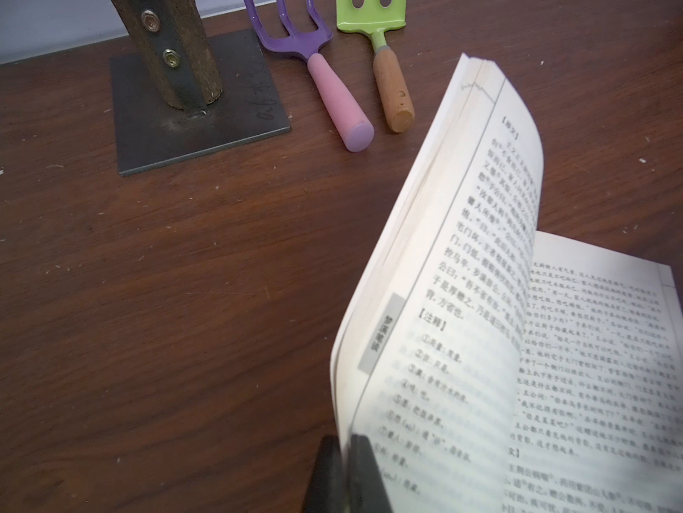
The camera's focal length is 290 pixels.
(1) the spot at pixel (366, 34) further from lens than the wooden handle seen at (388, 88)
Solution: Yep
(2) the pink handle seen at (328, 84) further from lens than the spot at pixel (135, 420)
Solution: Yep
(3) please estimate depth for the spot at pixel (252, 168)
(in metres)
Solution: About 0.243 m.
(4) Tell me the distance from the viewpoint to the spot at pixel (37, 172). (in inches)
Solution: About 9.8 in.
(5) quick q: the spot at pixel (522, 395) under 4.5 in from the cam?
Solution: Nope
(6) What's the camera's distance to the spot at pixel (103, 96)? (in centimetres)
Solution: 28.5 cm or so.
